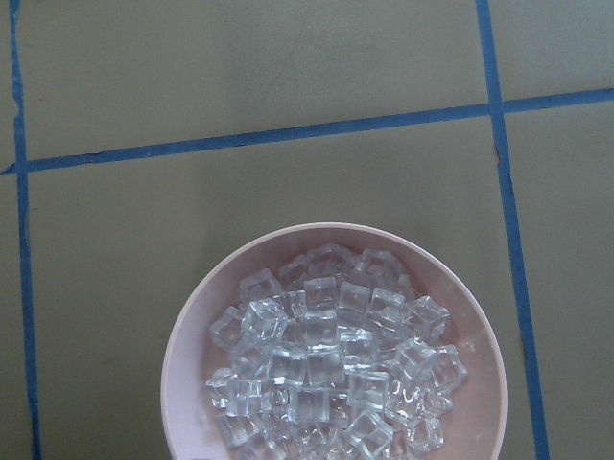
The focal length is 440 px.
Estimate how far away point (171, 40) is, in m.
0.385
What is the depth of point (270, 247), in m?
0.285
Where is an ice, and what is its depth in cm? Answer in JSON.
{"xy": [224, 330], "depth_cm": 31.4}
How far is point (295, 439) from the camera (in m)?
0.307
